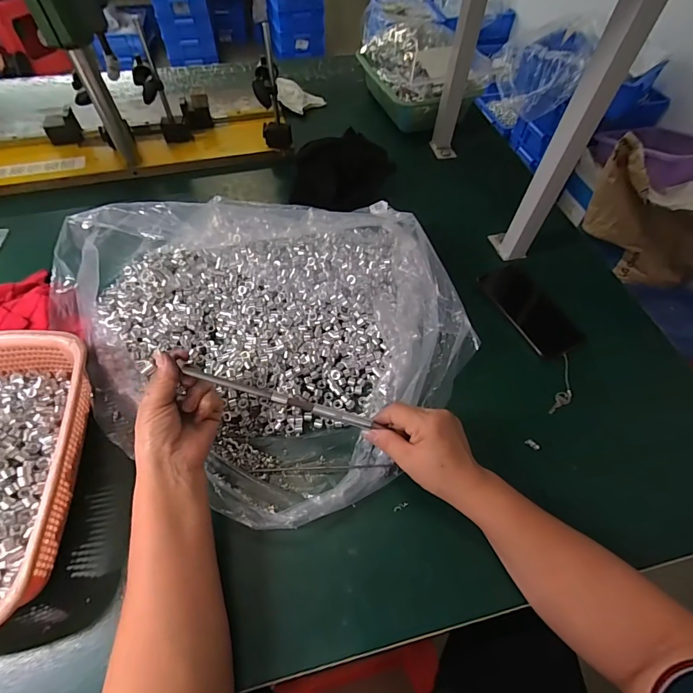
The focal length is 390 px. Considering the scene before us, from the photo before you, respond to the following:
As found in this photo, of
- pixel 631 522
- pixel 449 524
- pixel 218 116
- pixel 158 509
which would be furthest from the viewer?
pixel 218 116

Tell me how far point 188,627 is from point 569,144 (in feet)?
2.04

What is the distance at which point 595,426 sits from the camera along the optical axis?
549mm

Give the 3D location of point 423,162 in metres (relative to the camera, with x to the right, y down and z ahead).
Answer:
(0.159, -0.381, 0.816)

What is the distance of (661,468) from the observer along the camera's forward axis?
1.605 feet

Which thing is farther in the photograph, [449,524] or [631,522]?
[631,522]

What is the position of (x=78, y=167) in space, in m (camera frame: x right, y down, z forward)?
(-0.488, -0.325, 0.716)

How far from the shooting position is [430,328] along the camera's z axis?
0.50 meters

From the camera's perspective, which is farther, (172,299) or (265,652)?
(172,299)

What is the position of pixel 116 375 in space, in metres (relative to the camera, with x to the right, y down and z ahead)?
(-0.288, 0.036, 0.492)

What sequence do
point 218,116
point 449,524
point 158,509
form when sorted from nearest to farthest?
point 158,509 < point 449,524 < point 218,116

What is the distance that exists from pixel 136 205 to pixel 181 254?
0.412ft

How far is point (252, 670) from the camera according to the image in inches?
13.76

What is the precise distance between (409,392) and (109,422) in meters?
0.35

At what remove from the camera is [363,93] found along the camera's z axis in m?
0.90

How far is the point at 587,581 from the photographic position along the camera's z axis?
1.106 feet

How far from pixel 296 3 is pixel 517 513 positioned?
262.6 centimetres

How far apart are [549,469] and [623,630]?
32.5cm

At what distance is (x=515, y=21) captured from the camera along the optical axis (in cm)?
181.7

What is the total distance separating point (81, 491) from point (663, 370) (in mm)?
714

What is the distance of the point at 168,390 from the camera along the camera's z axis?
0.38 meters

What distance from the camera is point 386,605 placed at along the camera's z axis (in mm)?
378
